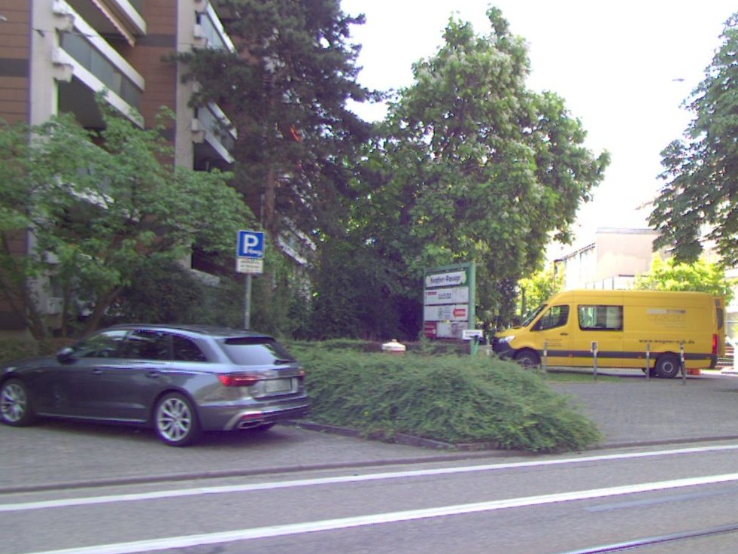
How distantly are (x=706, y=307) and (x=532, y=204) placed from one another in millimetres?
6769

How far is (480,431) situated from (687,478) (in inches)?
114

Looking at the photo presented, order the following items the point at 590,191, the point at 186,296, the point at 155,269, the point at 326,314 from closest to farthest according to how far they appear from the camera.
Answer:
the point at 155,269 < the point at 186,296 < the point at 326,314 < the point at 590,191

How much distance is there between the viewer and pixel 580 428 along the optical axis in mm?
9953

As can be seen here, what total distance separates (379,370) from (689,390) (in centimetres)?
889

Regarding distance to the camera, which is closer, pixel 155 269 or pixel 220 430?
pixel 220 430

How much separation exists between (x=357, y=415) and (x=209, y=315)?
1101 cm

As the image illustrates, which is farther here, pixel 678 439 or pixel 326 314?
pixel 326 314

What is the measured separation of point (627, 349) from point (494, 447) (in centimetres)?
1398

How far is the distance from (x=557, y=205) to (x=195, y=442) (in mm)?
22402

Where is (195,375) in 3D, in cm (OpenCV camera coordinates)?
(-203, 114, 905)

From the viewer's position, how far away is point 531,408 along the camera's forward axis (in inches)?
390

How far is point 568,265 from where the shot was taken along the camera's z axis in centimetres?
5934

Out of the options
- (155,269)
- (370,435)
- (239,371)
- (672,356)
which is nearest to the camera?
(239,371)

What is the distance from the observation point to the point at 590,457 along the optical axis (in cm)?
858

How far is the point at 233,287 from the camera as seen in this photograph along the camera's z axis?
23.5 metres

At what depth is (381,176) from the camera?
23535 millimetres

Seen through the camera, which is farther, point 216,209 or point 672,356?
point 672,356

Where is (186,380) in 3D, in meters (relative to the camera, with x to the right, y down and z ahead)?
(-2.15, 1.20, 9.09)

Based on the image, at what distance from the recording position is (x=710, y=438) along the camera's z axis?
10302mm

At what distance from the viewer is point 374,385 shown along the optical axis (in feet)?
35.0

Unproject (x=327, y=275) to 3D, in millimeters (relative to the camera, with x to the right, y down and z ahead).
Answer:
(-1251, -36, 23703)

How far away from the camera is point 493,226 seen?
76.5 ft
